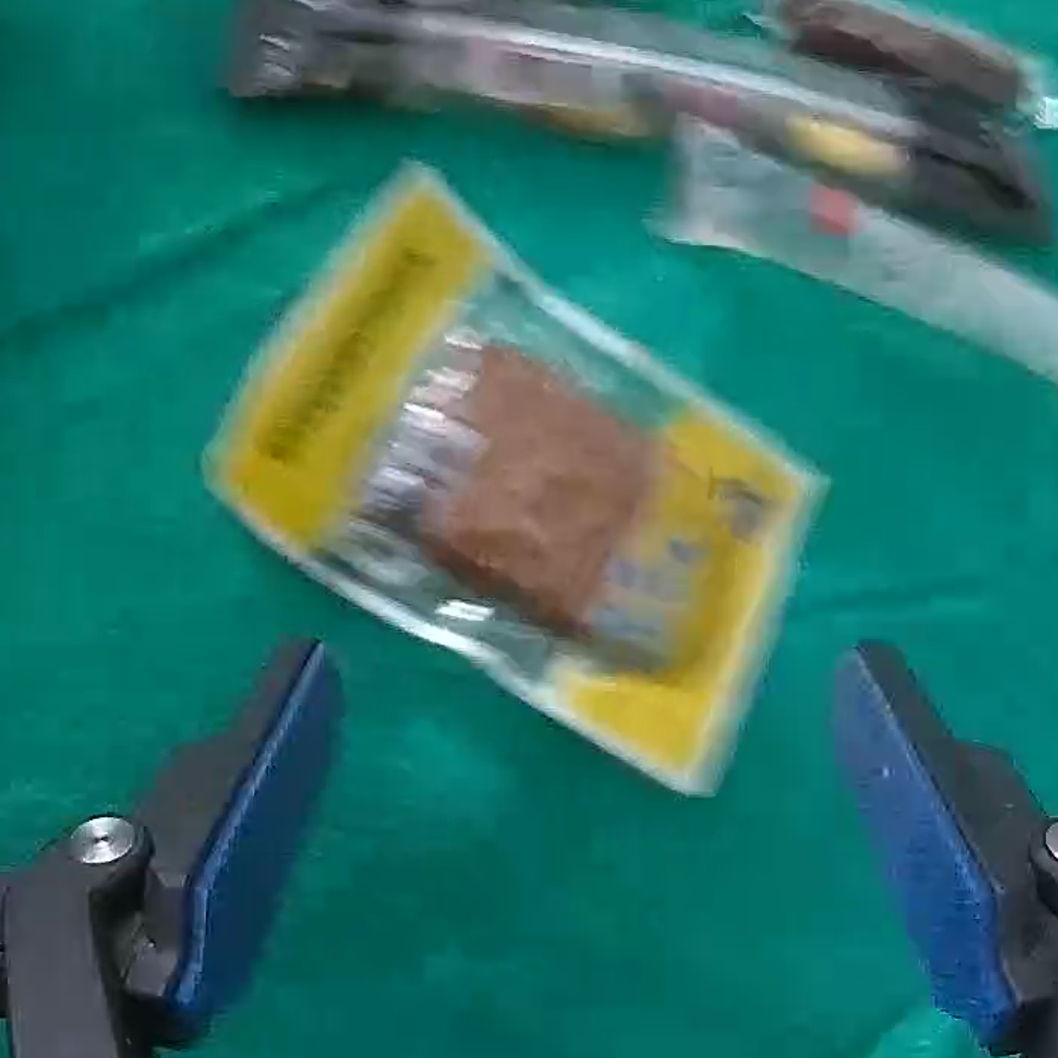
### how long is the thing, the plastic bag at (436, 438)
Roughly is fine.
I make the plastic bag at (436, 438) about 12 centimetres.

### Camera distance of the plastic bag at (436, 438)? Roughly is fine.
That's 18 centimetres.

